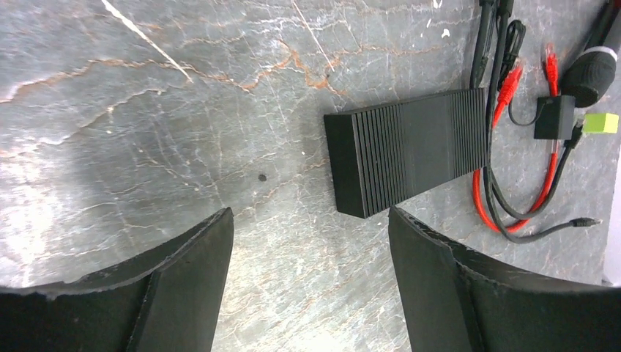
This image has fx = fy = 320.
Could you tell me the width of the small black adapter at (555, 106)?
Answer:
0.036 m.
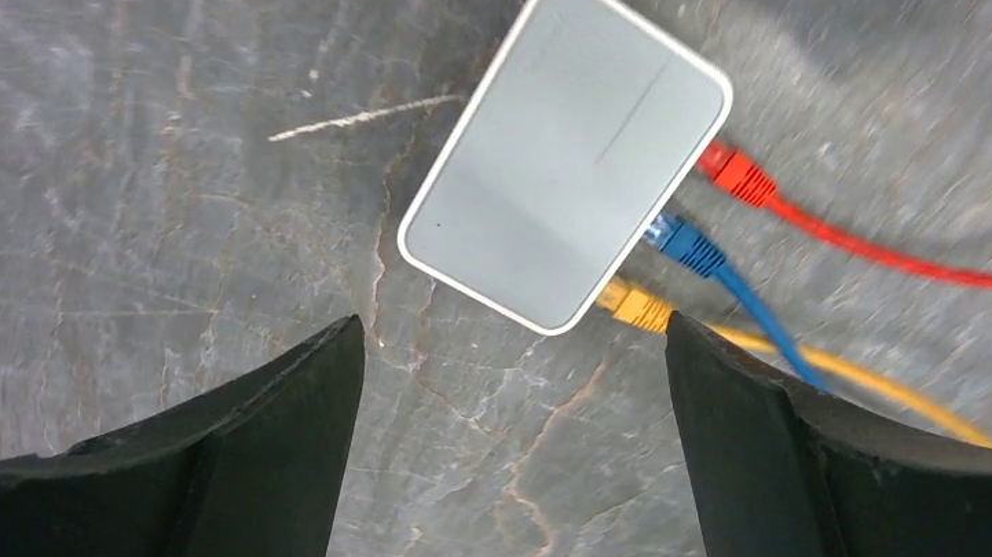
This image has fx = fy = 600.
Could you tell me the width of the white rectangular plastic switch?
Answer:
0.068 m.
